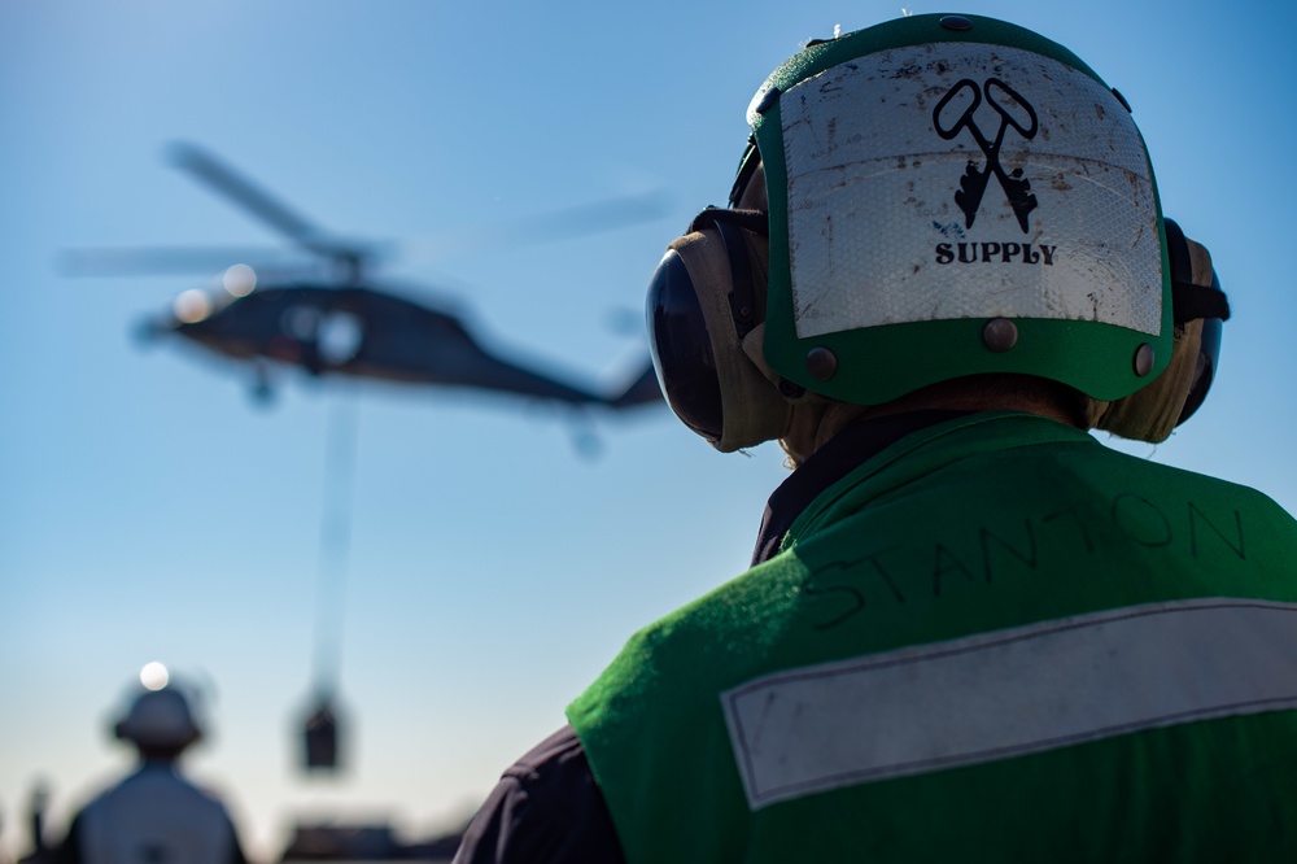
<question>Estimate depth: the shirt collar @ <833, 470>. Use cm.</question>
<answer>86.3</answer>
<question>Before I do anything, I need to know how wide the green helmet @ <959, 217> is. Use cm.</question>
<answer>19.3</answer>
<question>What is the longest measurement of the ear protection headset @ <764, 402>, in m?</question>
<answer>0.251</answer>
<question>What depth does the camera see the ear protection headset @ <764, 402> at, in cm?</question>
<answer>96.5</answer>
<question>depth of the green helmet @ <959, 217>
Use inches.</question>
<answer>35.9</answer>
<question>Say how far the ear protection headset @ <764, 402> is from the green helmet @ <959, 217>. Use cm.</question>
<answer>12.2</answer>
